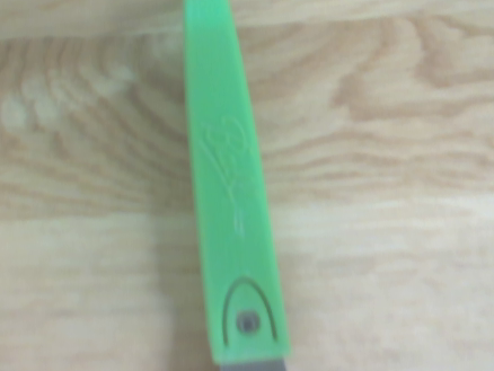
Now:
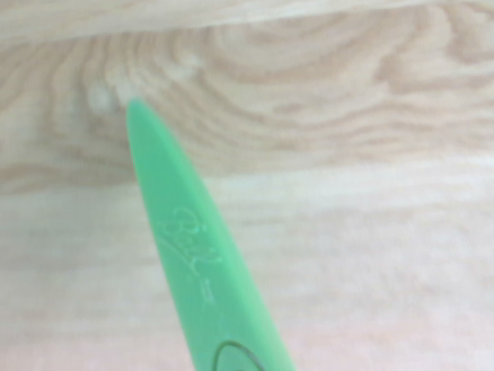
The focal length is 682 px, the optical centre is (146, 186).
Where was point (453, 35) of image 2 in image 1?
[426, 55]
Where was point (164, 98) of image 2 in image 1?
[89, 118]
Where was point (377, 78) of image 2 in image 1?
[335, 101]
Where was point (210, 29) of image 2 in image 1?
[145, 38]
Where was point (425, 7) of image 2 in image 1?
[392, 20]
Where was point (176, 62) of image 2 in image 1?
[105, 75]
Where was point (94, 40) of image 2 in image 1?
[9, 46]
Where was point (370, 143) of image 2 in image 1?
[327, 177]
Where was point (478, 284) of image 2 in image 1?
[448, 346]
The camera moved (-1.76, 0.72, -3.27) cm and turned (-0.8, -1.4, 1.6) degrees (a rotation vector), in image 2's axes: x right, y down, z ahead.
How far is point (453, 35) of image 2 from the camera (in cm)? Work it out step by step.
In image 1: (426, 55)
Lens distortion: small
Without the rotation = (426, 55) rotated by (0.8, 1.4, -1.6) degrees = (443, 36)
Shift in x = 443 - 453 = -10 px
Pixels from centre = 443 - 146 = 297 px
Depth = (focal length · move right - pixels from centre · move ahead) / shift = (682 · (-1.76) - 297 · (-3.27)) / (-10) = (-1200.32 - (-971.19)) / (-10) = -229.13 / (-10) = 22.9 cm
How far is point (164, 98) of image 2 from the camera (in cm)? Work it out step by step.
In image 1: (89, 118)
Lens distortion: small
Without the rotation = (89, 118) rotated by (0.8, 1.4, -1.6) degrees = (104, 110)
Shift in x = 104 - 164 = -60 px
Pixels from centre = 104 - 146 = -42 px
Depth = (focal length · move right - pixels from centre · move ahead) / shift = (682 · (-1.76) - (-42) · (-3.27)) / (-60) = (-1200.32 - 137.34) / (-60) = -1337.66 / (-60) = 22.3 cm
